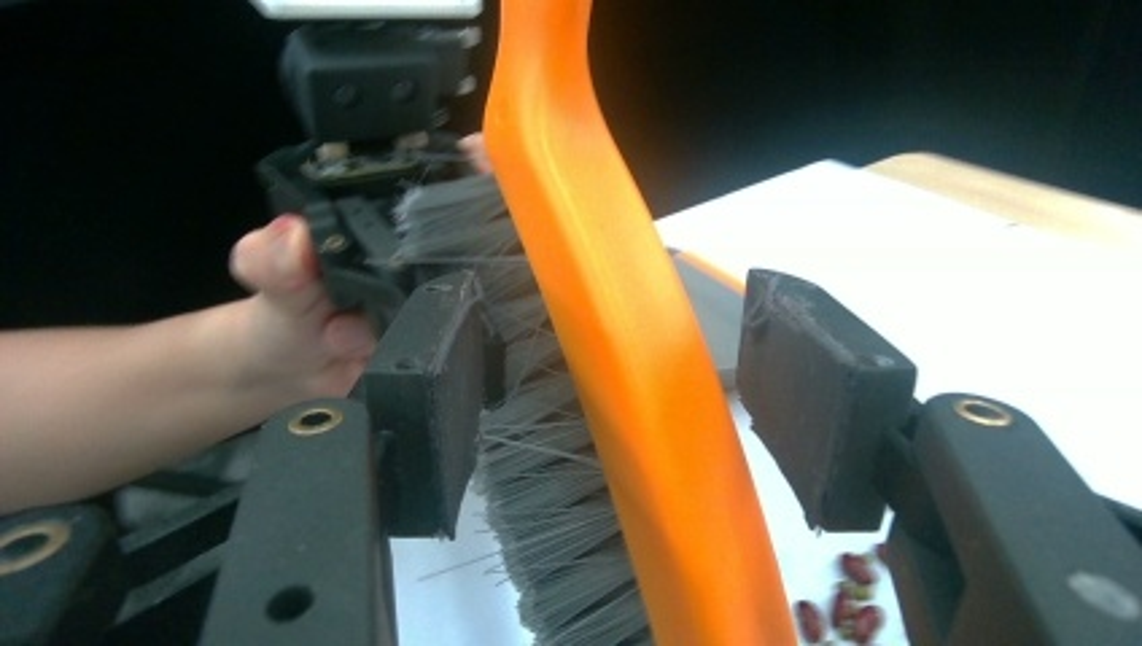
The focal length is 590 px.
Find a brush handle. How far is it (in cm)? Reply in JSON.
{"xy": [661, 421], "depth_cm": 8.6}
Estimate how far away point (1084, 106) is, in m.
1.10
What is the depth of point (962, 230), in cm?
43.2
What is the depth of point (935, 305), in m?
0.37
